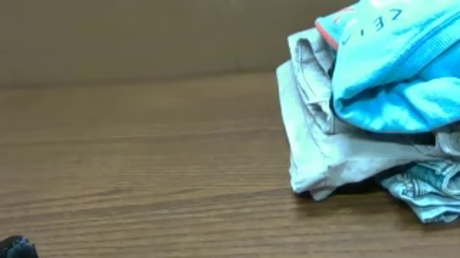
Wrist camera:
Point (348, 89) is 105mm above the table.
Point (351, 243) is 0mm above the table.
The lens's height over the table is 256mm.
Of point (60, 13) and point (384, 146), point (384, 146) is lower.
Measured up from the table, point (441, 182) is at 35mm.
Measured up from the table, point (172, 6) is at 105mm.
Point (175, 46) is 48mm above the table.
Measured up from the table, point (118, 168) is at 0mm.
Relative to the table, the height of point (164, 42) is 54mm.
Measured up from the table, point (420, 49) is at 130mm.
